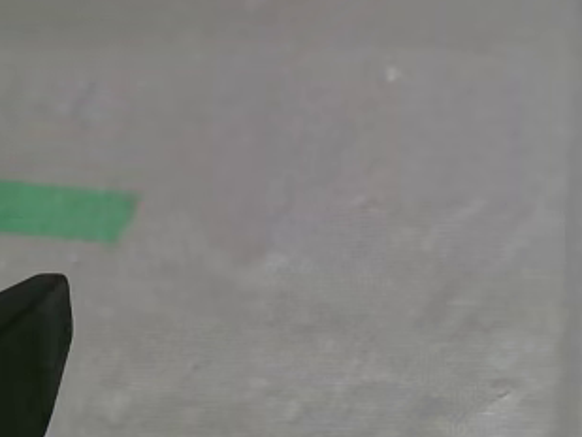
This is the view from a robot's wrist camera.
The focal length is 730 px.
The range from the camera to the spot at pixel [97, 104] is 0.274 m.
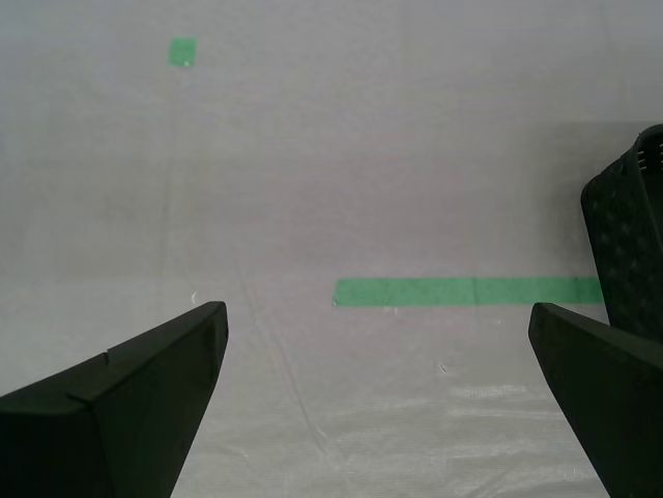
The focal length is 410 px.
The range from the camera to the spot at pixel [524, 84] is 0.318 m.
